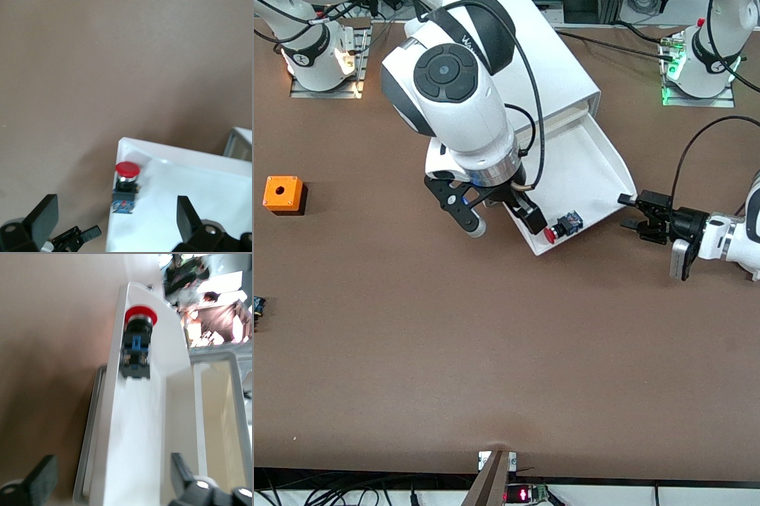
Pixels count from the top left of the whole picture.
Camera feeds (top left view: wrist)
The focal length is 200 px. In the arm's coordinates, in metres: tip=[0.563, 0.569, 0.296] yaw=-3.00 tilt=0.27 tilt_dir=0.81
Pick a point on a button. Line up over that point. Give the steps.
Button: at (125, 188)
Where the gripper would land: (154, 117)
Offset right in the image ~ -0.027 m
Offset up in the image ~ -0.078 m
Image right, in the arm's axes = (cos(yaw), sin(yaw)) = (cos(-3.00), sin(-3.00)) = (-0.990, -0.141)
Image up, in the arm's axes = (-sin(yaw), cos(yaw)) = (0.141, -0.990)
Move = offset right * image right + offset up * image up = -0.027 * (-0.990, -0.141) + (-0.078) * (0.141, -0.990) = (0.016, 0.081) m
New position = tip + move = (0.563, 0.569) + (0.016, 0.081) = (0.579, 0.650) m
Distance to move = sqrt(0.016**2 + 0.081**2) = 0.083 m
Lined up before the move (within 0.02 m)? 0.083 >= 0.02, so no
